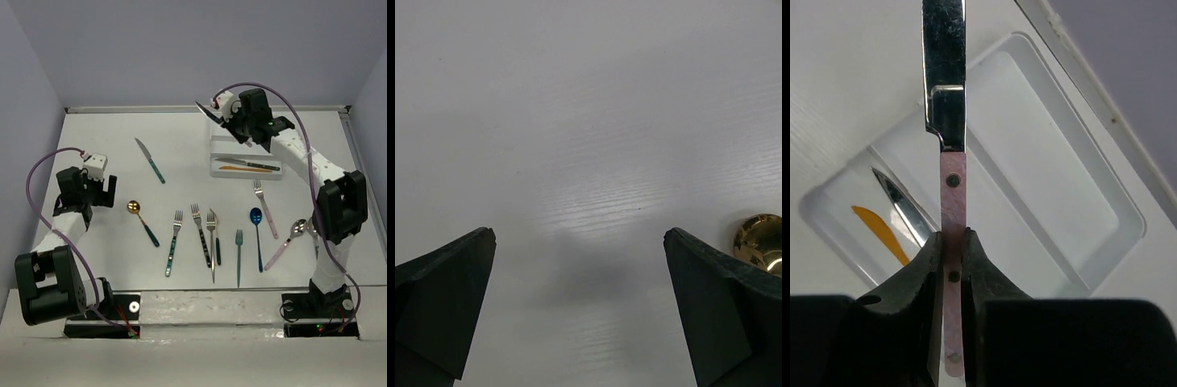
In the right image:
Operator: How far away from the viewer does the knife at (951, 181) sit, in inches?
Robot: approx. 4.9 in
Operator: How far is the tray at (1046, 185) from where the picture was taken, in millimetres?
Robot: approx. 355 mm
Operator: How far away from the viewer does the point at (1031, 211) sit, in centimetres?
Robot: approx. 34.7 cm
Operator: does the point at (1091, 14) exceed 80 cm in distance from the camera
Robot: no
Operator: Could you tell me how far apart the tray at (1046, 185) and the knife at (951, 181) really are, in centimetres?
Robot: approx. 24.6 cm
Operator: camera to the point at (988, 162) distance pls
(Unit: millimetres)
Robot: approx. 328 mm
